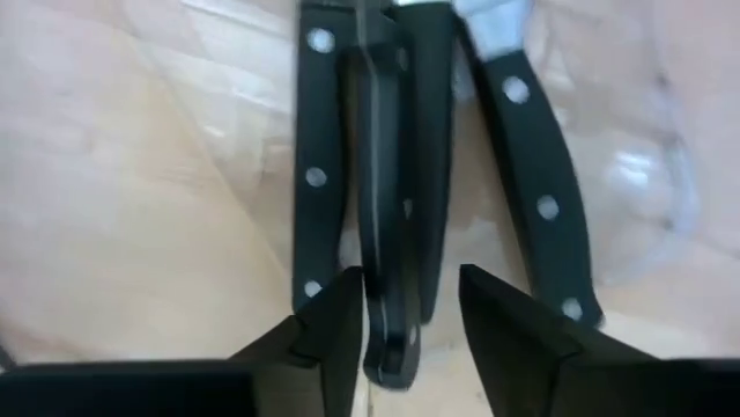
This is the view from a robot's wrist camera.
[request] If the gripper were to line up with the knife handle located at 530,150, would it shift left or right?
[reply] right
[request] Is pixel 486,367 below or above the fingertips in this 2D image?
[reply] below
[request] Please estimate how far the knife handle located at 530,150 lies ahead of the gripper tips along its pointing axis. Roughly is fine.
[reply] about 8 mm
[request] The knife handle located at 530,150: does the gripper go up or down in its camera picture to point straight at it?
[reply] up
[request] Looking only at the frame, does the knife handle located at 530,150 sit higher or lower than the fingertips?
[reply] higher
